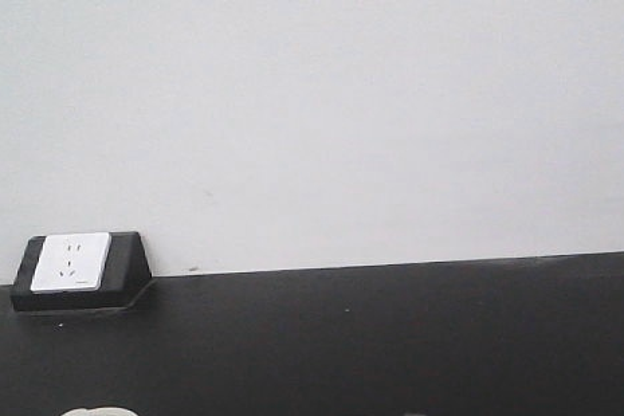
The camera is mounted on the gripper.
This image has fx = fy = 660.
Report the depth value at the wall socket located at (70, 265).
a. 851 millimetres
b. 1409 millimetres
a. 851 millimetres
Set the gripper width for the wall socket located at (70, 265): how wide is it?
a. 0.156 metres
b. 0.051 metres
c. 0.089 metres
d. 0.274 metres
c. 0.089 metres
